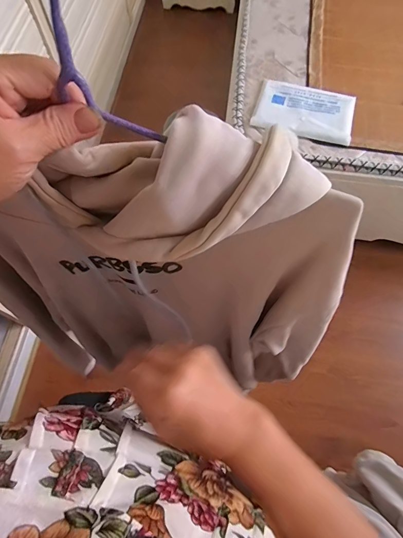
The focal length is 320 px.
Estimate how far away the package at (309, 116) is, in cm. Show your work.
Edge pixels: (256, 101), (352, 122)
Actual size ≈ 32.3 cm
Size in the image = √((352 − 256)² + (122 − 101)²) = 98 px
Depth = focal length × actual size ÷ size in the image = 320 × 32.3 ÷ 98 = 105.5 cm
